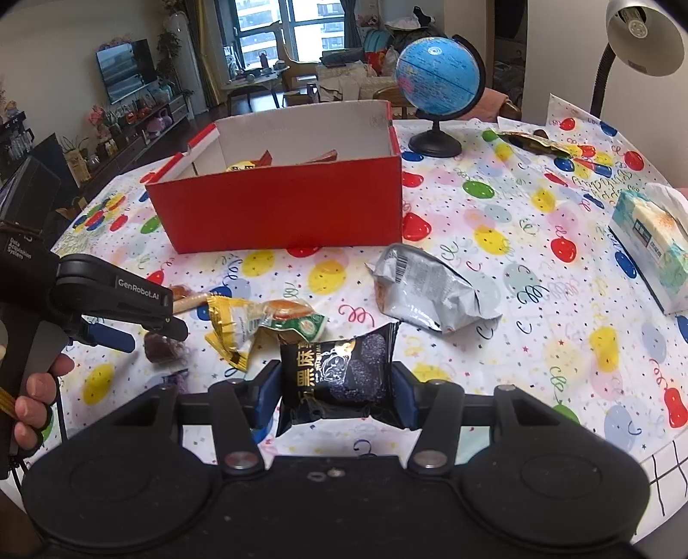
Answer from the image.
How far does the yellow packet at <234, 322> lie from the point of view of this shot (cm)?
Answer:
25.1 cm
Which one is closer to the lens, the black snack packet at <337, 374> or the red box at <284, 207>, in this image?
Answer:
The black snack packet
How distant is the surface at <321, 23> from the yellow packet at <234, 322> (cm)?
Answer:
505.8 cm
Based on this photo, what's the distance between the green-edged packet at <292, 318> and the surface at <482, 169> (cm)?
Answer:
39.6 cm
